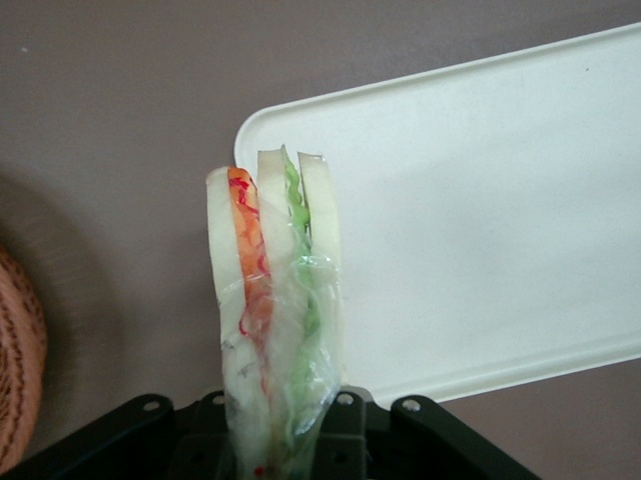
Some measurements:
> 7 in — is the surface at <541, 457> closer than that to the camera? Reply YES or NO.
NO
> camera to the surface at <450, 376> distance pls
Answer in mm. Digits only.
337
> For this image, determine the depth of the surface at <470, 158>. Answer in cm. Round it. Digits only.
31
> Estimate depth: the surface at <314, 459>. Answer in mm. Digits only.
85
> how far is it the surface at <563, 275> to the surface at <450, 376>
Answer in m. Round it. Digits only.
0.13
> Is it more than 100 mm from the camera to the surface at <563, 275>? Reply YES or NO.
YES
